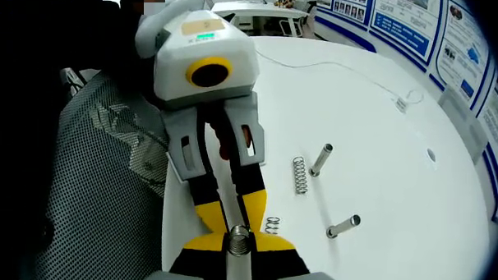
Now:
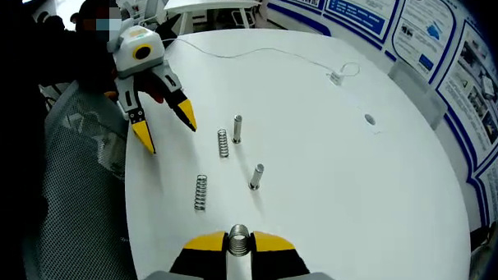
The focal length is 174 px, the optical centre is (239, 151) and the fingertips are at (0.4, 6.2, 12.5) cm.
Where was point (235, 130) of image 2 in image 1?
[318, 161]
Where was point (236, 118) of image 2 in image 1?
[325, 147]
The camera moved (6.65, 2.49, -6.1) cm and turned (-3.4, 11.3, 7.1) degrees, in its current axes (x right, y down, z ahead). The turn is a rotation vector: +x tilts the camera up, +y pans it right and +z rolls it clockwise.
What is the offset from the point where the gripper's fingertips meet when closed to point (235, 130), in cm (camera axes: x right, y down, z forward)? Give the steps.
Same point in image 1: (318, 161)
Lens distortion: too large to triangulate
Depth ≈ 28.4 cm
Right of the camera = (x - centre x) × depth / focal length = (235 - 239) × 28.4 / 174 = -0.7 cm
Down from the camera = (y - centre y) × depth / focal length = (130 - 151) × 28.4 / 174 = -3.4 cm
From the fingertips = (right, down, depth) - fingertips = (-0.7, -3.4, 28.4) - (0.4, 6.2, 12.5) = (-1.1, -9.6, 15.9) cm
If I closed now, would that point be between the fingertips? no
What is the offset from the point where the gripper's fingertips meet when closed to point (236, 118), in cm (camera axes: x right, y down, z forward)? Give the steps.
Same point in image 1: (325, 147)
Lens distortion: too large to triangulate
Depth ≈ 26.2 cm
Right of the camera = (x - centre x) × depth / focal length = (236 - 239) × 26.2 / 174 = -0.5 cm
Down from the camera = (y - centre y) × depth / focal length = (118 - 151) × 26.2 / 174 = -5.0 cm
From the fingertips = (right, down, depth) - fingertips = (-0.5, -5.0, 26.2) - (0.4, 6.2, 12.5) = (-0.9, -11.2, 13.7) cm
If I closed now, would that point be between the fingertips? no
